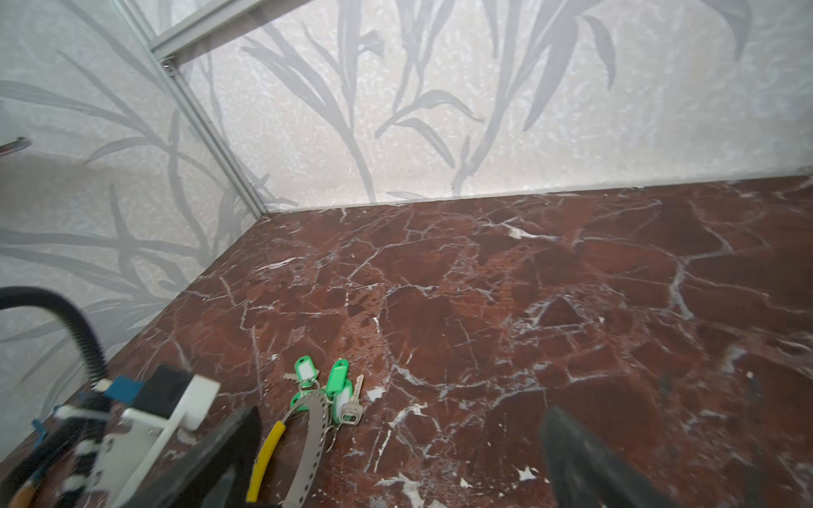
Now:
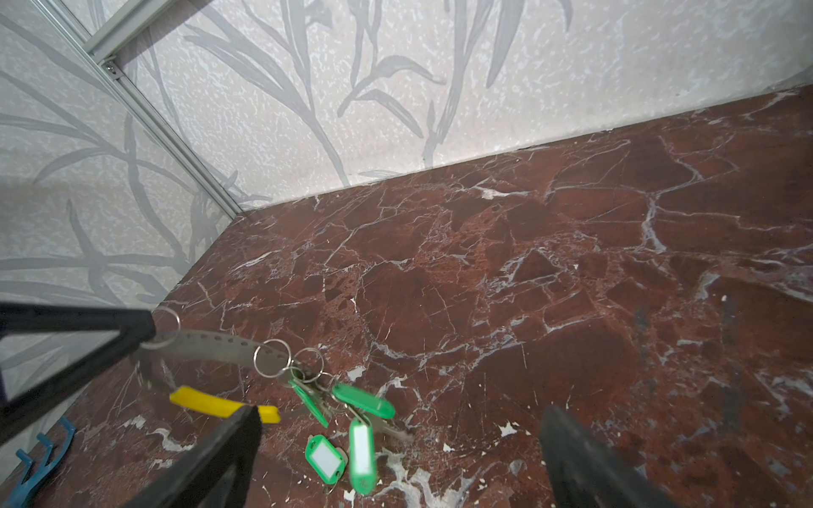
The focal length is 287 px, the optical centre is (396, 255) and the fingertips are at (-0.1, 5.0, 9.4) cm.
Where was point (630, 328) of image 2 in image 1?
[653, 391]
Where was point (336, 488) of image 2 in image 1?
[351, 506]
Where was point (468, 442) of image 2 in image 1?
[486, 481]
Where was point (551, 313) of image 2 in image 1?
[574, 363]
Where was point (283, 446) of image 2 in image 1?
[299, 456]
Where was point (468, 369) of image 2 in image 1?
[488, 407]
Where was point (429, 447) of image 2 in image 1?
[446, 480]
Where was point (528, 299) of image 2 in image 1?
[552, 345]
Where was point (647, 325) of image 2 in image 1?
[671, 390]
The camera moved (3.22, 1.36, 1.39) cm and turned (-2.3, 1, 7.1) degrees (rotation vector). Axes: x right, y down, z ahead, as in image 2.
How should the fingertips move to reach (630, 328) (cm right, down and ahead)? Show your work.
Match in image 1: (653, 391)
Lens distortion: small
Without the rotation = (653, 391) rotated by (2.3, -1, -7.1) degrees = (654, 344)
Shift in x = 654 − 630 = 24 px
Pixels from centre = 654 − 396 = 258 px
Depth = (focal length × move right − pixels from centre × move ahead) ÷ shift = (287 × 3.22 − 258 × 1.39) ÷ 24 = (924.14 − 358.62) ÷ 24 = 565.52 ÷ 24 = 23.6 cm
Right of the camera ≈ 19.4 cm
Down from the camera ≈ 5.6 cm
Offset = (right, down, depth) − fingertips = (19.4, 5.6, 23.6) − (-0.1, 5.0, 9.4) = (19.5, 0.6, 14.2) cm
Would the fingertips close on that exact spot? no
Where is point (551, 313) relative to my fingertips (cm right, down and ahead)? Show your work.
Match in image 1: (574, 363)
Lens distortion: small
Without the rotation = (574, 363) rotated by (2.3, -1, -7.1) degrees = (576, 327)
Shift in x = 576 − 551 = 25 px
Pixels from centre = 576 − 396 = 180 px
Depth = (focal length × move right − pixels from centre × move ahead) ÷ shift = (287 × 3.22 − 180 × 1.39) ÷ 25 = (924.14 − 250.2) ÷ 25 = 673.94 ÷ 25 = 27.0 cm
Right of the camera ≈ 14.7 cm
Down from the camera ≈ 5.1 cm
Offset = (right, down, depth) − fingertips = (14.7, 5.1, 27.0) − (-0.1, 5.0, 9.4) = (14.8, 0.1, 17.6) cm
Would the fingertips close on that exact spot? no
